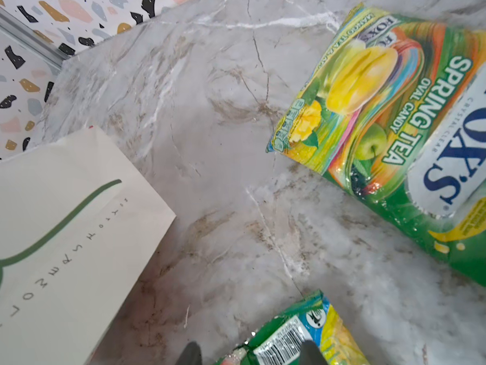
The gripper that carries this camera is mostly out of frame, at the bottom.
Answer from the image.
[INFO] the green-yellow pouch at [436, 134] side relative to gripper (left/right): right
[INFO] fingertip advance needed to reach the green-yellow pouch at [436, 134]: 3.7 in
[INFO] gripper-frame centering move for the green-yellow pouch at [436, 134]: right 4.4 in, up 1.9 in
